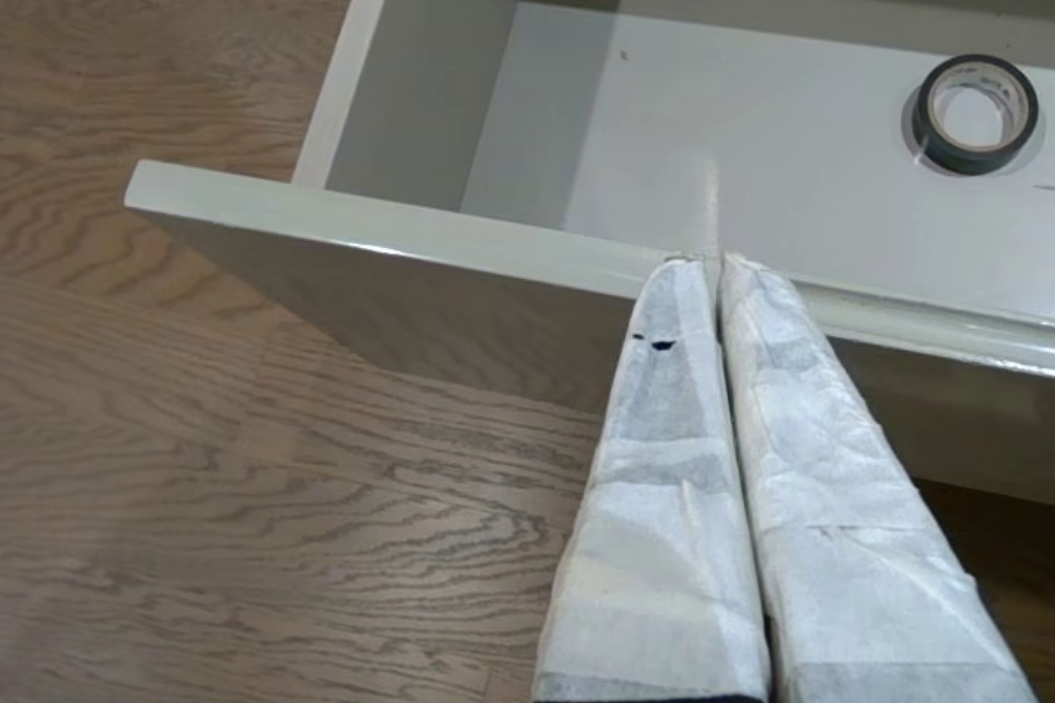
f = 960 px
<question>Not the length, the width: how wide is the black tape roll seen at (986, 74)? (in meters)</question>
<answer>0.070 m.</answer>
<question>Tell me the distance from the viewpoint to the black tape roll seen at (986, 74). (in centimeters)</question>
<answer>52.6 cm.</answer>
